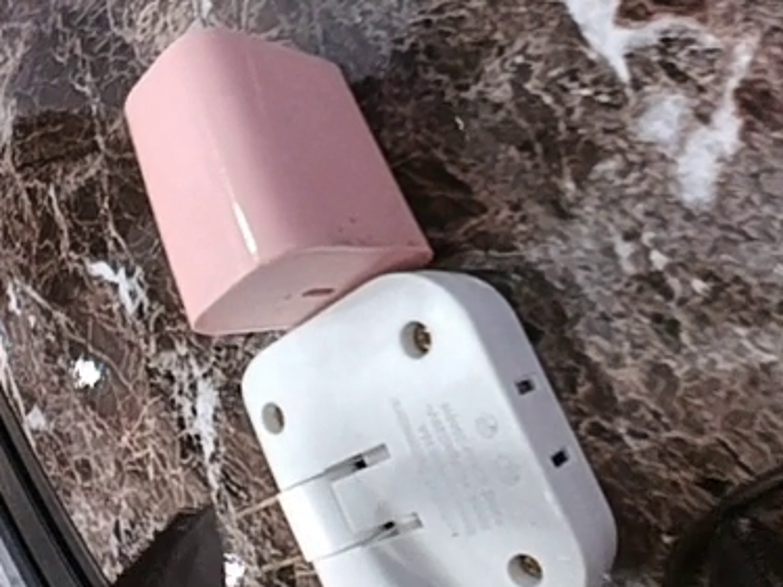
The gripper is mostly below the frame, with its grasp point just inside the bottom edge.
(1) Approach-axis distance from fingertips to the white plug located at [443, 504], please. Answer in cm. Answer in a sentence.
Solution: The approach-axis offset between the TCP and the white plug located at [443, 504] is 1.2 cm.
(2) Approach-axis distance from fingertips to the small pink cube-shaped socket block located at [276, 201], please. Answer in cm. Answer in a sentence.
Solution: The approach-axis offset between the TCP and the small pink cube-shaped socket block located at [276, 201] is 2.5 cm.
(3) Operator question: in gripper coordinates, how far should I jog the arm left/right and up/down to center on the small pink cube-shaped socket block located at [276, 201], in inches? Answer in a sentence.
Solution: Aligning the claw with the small pink cube-shaped socket block located at [276, 201] in the gripper frame takes 1.2 in left and 1.8 in up.
